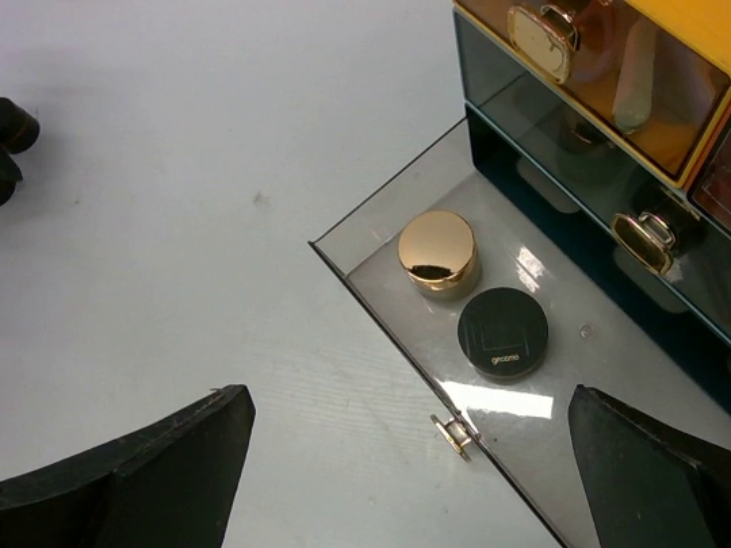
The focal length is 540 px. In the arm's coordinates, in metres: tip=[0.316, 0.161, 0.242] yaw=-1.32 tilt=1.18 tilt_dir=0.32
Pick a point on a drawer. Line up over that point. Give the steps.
Drawer: at (653, 71)
Going straight down, the gripper lands at: (469, 457)
Offset right in the image ≈ 0.091 m
Offset up in the image ≈ 0.130 m
Image right, in the arm's axes = (cos(yaw), sin(yaw)) = (cos(-1.32), sin(-1.32)) = (0.248, -0.969)
Image up, in the arm's axes = (-sin(yaw), cos(yaw)) = (0.969, 0.248)
Move = offset right * image right + offset up * image up = 0.091 * (0.248, -0.969) + 0.130 * (0.969, 0.248) = (0.149, -0.056) m
New position = tip + move = (0.316, 0.161) + (0.149, -0.056) = (0.465, 0.105) m
Length of the move = sqrt(0.149^2 + (-0.056)^2) = 0.159 m
Already lined up (within 0.02 m)? 0.159 >= 0.02, so no
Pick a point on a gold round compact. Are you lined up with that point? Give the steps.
Gold round compact: at (436, 244)
Going straight down, the gripper lands at: (469, 457)
Offset right in the image ≈ -0.014 m
Offset up in the image ≈ 0.142 m
Image right, in the arm's axes = (cos(yaw), sin(yaw)) = (cos(-1.32), sin(-1.32)) = (0.248, -0.969)
Image up, in the arm's axes = (-sin(yaw), cos(yaw)) = (0.969, 0.248)
Move = offset right * image right + offset up * image up = -0.014 * (0.248, -0.969) + 0.142 * (0.969, 0.248) = (0.134, 0.049) m
New position = tip + move = (0.316, 0.161) + (0.134, 0.049) = (0.450, 0.210) m
Length of the move = sqrt(0.134^2 + 0.049^2) = 0.143 m
Lined up (within 0.02 m)? 0.143 >= 0.02, so no
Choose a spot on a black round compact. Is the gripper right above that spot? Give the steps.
Black round compact: at (502, 330)
Going straight down, the gripper lands at: (469, 457)
Offset right in the image ≈ 0.028 m
Offset up in the image ≈ 0.082 m
Image right, in the arm's axes = (cos(yaw), sin(yaw)) = (cos(-1.32), sin(-1.32)) = (0.248, -0.969)
Image up, in the arm's axes = (-sin(yaw), cos(yaw)) = (0.969, 0.248)
Move = offset right * image right + offset up * image up = 0.028 * (0.248, -0.969) + 0.082 * (0.969, 0.248) = (0.086, -0.007) m
New position = tip + move = (0.316, 0.161) + (0.086, -0.007) = (0.402, 0.154) m
Length of the move = sqrt(0.086^2 + (-0.007)^2) = 0.086 m
Lined up (within 0.02 m)? 0.086 >= 0.02, so no
